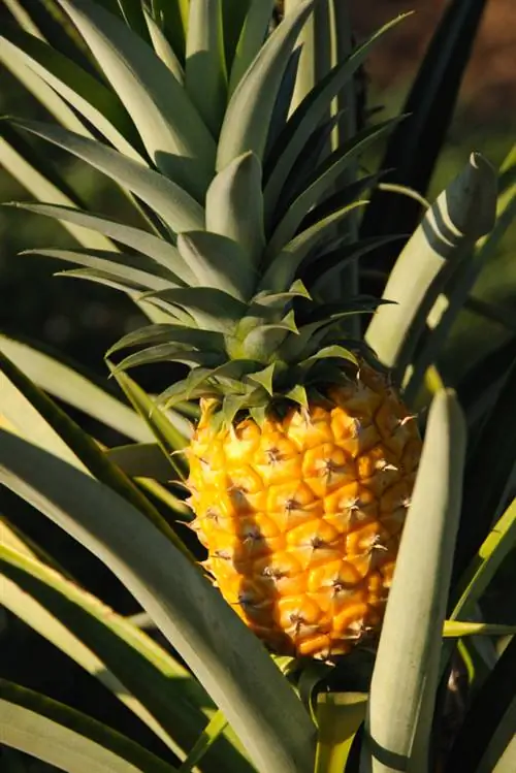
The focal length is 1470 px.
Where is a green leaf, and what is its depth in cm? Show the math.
Location: (431, 261)
Endpoints: (380, 360), (487, 162)
Size in pixels = sqrt((487 - 380)^2 + (360 - 162)^2) = 225 px
Real size ≈ 12.0 cm
Distance = focal length * real size / size in pixels = 1470 * 12.0 / 225 = 78.4 cm
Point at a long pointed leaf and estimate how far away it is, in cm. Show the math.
Location: (128, 175)
Endpoints: (19, 120), (202, 221)
Size in pixels = sqrt((202 - 19)^2 + (221 - 120)^2) = 209 px
Real size ≈ 10.2 cm
Distance = focal length * real size / size in pixels = 1470 * 10.2 / 209 = 71.7 cm
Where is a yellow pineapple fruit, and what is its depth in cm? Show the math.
Location: (307, 514)
Endpoints: (276, 650), (362, 365)
Size in pixels = sqrt((362 - 276)^2 + (650 - 365)^2) = 298 px
Real size ≈ 15.4 cm
Distance = focal length * real size / size in pixels = 1470 * 15.4 / 298 = 76.0 cm
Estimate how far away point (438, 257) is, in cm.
77.4
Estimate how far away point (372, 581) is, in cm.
76.0
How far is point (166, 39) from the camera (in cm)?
74.4
